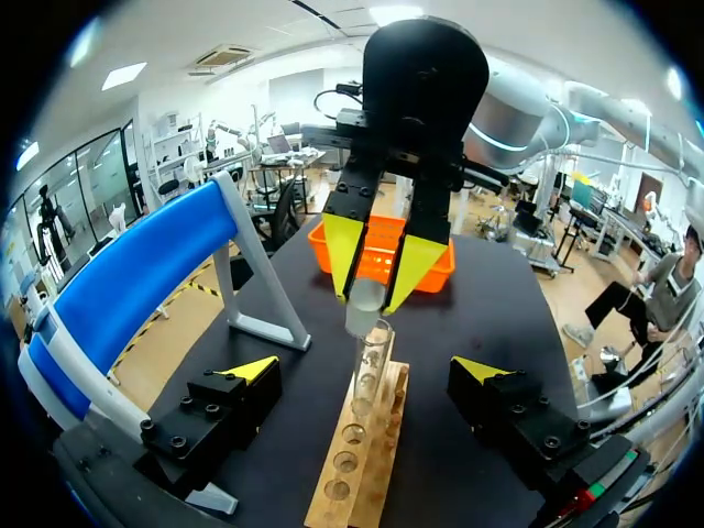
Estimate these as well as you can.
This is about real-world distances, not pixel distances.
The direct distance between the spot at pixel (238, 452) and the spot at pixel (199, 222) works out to twenty-nine centimetres.
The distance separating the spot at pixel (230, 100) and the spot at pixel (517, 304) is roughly six hundred nineteen centimetres.
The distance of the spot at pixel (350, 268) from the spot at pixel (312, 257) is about forty-seven centimetres.
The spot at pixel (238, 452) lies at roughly twenty-one centimetres from the camera.
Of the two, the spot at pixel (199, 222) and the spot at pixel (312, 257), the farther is the spot at pixel (312, 257).
